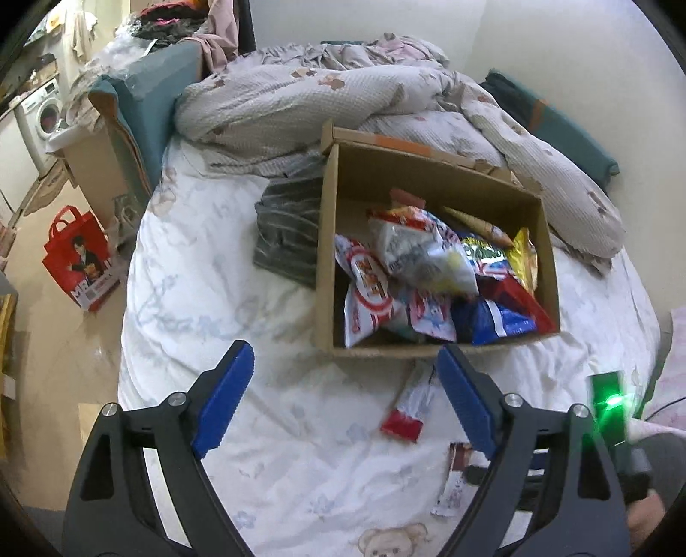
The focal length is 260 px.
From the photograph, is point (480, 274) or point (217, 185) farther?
point (217, 185)

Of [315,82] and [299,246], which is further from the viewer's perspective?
[315,82]

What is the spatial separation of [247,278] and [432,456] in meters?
0.292

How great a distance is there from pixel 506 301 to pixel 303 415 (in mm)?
234

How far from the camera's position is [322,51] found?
2.889 feet

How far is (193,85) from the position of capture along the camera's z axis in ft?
1.182

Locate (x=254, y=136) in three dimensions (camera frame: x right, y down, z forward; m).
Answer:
(-0.153, -0.236, 0.385)

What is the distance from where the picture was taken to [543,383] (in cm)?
27.3

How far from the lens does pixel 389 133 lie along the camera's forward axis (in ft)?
1.552

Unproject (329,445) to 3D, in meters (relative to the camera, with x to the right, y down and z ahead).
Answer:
(-0.014, 0.163, 0.215)

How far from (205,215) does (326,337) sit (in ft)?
0.925

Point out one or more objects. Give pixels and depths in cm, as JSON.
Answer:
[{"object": "box we see snack bags", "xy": [429, 274], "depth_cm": 21.1}, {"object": "red-ended wrapper", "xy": [410, 407], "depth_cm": 23.9}, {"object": "white bed sheet", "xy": [206, 309], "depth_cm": 27.0}, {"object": "cardboard box", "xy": [429, 349], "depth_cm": 21.5}, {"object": "rumpled quilt", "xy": [326, 99], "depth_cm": 36.2}]

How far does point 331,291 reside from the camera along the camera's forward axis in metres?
0.188

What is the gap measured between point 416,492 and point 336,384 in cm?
14.8

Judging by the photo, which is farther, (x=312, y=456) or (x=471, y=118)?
(x=471, y=118)

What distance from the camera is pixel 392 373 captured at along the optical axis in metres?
0.268

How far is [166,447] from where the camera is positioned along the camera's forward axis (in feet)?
0.154

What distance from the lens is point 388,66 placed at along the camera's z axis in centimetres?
41.9
